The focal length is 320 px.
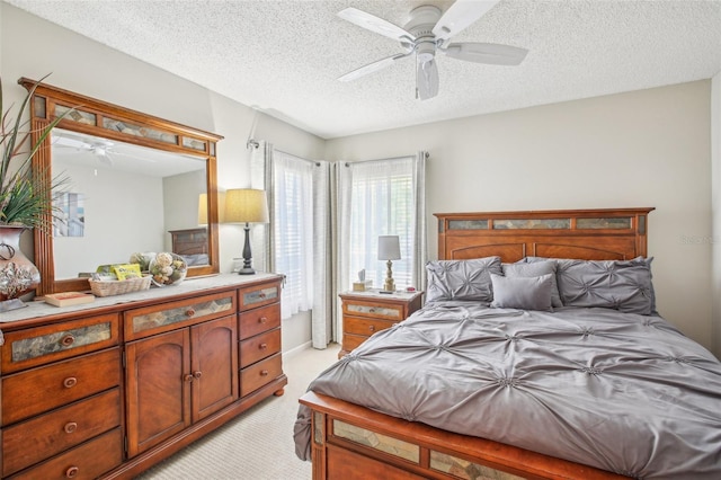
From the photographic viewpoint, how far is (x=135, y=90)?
2.34 metres

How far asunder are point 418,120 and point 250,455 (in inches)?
136

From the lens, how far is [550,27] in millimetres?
2006

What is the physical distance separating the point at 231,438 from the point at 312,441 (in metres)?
1.06

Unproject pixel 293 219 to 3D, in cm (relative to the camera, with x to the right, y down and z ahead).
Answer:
(-77, -24, 374)

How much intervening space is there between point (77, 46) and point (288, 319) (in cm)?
289

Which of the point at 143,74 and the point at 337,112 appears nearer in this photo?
the point at 143,74

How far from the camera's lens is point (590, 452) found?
41.5 inches

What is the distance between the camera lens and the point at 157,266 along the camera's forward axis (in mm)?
2273

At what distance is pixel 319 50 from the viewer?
2.23m

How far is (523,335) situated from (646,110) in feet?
8.42

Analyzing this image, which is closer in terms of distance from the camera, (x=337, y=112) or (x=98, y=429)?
(x=98, y=429)

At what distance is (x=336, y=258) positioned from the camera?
4.21 m

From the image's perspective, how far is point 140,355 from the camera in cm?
187

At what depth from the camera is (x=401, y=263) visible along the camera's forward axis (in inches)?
153

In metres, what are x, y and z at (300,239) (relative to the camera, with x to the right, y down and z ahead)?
(-0.71, -0.01, 3.85)

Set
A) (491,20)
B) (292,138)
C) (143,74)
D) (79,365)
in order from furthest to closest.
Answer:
1. (292,138)
2. (143,74)
3. (491,20)
4. (79,365)

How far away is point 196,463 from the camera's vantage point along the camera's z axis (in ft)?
6.62

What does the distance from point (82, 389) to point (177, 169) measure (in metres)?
1.65

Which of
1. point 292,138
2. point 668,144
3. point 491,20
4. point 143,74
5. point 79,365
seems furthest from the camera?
point 292,138

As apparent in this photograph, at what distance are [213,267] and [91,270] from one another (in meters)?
0.89

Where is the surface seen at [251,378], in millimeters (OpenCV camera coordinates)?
(-868, 1102, 2594)

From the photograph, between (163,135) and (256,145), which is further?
(256,145)
